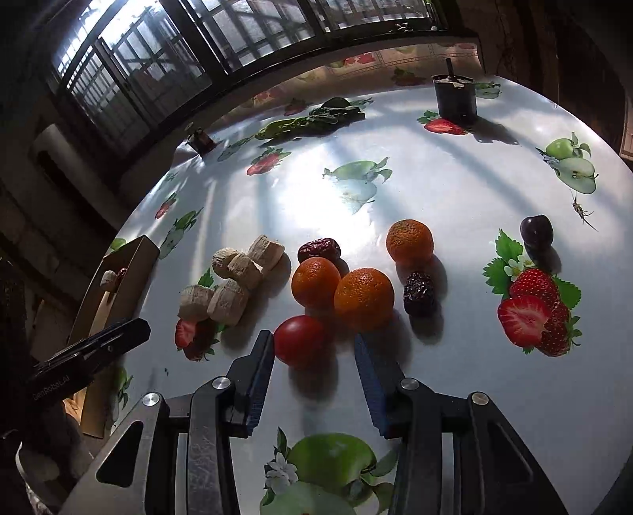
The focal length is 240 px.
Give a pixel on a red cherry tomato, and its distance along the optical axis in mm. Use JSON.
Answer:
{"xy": [302, 340], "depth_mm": 131}

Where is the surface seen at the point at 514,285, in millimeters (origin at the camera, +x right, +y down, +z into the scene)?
(128, 8, 115)

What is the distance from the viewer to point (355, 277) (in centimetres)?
13.4

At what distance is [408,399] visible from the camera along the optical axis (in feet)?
0.23

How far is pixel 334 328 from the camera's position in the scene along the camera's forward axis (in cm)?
15.3

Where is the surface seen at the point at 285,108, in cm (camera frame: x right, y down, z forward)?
(-6.9, -41.2, 50.3)

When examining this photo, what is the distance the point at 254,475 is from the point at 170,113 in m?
1.98

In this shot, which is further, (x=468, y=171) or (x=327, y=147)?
(x=327, y=147)

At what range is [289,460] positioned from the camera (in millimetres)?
112

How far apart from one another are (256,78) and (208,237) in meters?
1.16

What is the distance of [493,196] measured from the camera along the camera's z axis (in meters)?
0.16

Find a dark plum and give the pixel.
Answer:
[536,232]

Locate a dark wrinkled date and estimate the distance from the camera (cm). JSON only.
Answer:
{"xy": [419, 293], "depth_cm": 12.6}

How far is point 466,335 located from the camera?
4.56 inches

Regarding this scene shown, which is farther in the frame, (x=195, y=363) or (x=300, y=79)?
(x=300, y=79)

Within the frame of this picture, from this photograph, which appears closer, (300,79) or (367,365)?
(367,365)

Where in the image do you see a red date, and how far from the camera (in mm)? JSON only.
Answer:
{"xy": [320, 248], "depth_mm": 171}

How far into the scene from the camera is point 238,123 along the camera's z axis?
0.57m

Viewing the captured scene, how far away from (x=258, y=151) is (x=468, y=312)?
404mm

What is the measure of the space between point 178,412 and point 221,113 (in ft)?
4.81

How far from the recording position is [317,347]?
0.443 feet
